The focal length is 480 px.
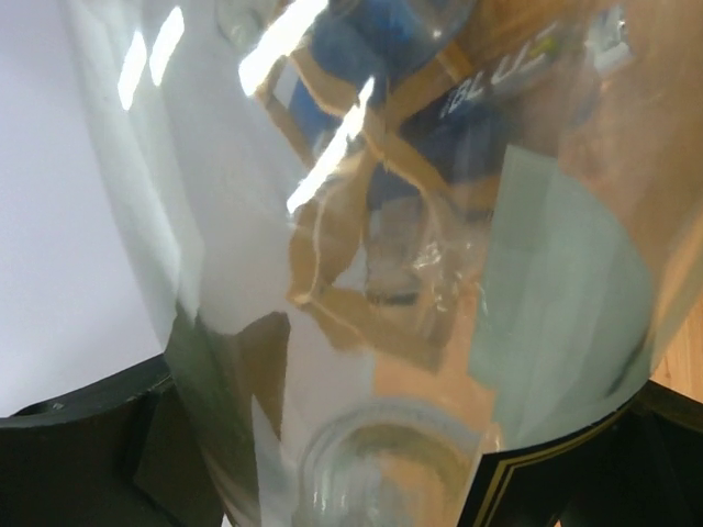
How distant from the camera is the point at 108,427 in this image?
0.068 m

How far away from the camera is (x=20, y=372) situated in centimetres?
56.3

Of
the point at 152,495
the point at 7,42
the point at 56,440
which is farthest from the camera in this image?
the point at 7,42

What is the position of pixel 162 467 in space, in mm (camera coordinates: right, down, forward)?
(-31, 34, 82)

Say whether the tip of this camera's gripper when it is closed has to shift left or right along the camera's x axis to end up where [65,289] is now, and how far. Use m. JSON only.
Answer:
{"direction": "left", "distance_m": 0.342}

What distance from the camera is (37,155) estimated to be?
1.848ft

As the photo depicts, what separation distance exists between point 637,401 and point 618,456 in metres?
0.010

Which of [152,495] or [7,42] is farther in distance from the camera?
[7,42]

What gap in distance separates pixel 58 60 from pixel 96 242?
207 millimetres

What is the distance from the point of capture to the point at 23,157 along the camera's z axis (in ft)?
1.830

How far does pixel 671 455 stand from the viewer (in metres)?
0.060

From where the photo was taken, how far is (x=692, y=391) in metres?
0.302

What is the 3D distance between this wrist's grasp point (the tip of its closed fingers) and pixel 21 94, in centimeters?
59.0

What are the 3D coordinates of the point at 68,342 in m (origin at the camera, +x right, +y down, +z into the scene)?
(-0.326, 0.091, 0.580)

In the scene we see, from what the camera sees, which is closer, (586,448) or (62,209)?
(586,448)

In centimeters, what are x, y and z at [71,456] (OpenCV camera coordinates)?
(-3.4, 2.3, 6.0)

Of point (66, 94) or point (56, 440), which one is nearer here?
point (56, 440)

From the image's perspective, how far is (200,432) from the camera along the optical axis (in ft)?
0.313

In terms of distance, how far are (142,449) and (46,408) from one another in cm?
1.7

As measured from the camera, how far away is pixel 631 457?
71mm

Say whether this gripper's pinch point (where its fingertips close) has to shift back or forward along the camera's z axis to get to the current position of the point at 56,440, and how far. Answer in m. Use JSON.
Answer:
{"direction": "back", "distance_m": 0.090}

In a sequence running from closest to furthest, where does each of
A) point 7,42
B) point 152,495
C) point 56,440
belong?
point 56,440 → point 152,495 → point 7,42

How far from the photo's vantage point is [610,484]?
78mm

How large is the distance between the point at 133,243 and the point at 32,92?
0.191 meters

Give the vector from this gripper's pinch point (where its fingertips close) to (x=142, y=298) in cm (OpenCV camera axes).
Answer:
(-27.1, 2.3, 46.3)

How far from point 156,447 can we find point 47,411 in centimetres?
1.7

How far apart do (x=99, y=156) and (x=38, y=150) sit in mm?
58
